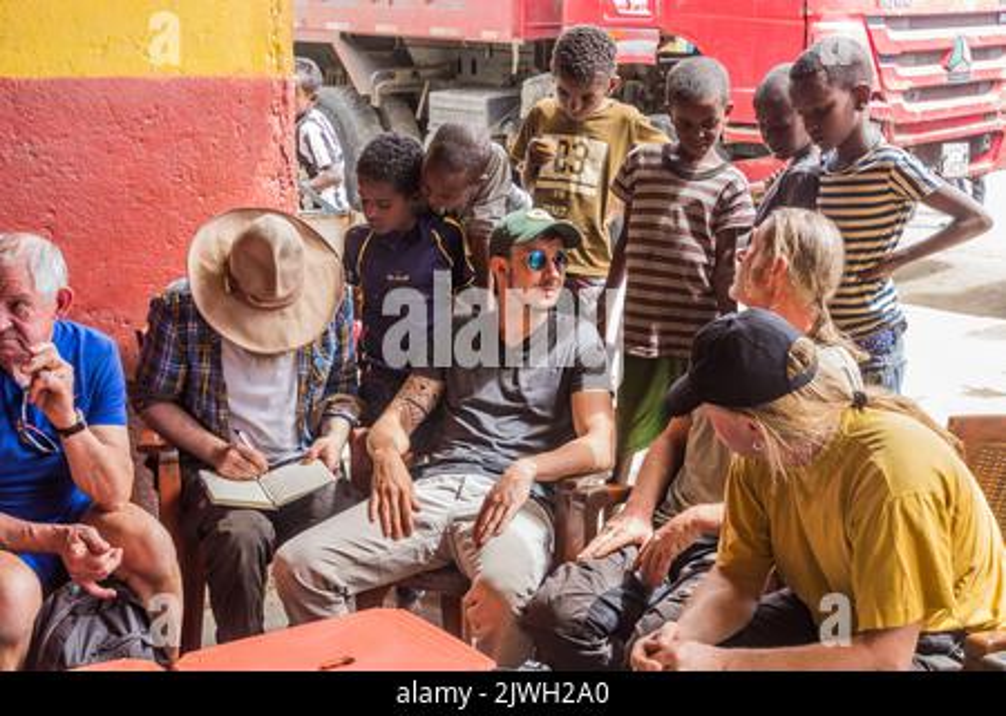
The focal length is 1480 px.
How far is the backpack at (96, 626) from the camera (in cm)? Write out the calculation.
Opposite edges: (25, 661), (164, 652)
Physical size ≈ 31.4 cm
Apparent size = √((164 − 25)² + (661 − 652)²) = 139 px
Distance from the camera = focal length × physical size ÷ apparent size = 1480 × 31.4 ÷ 139 = 334.3 cm
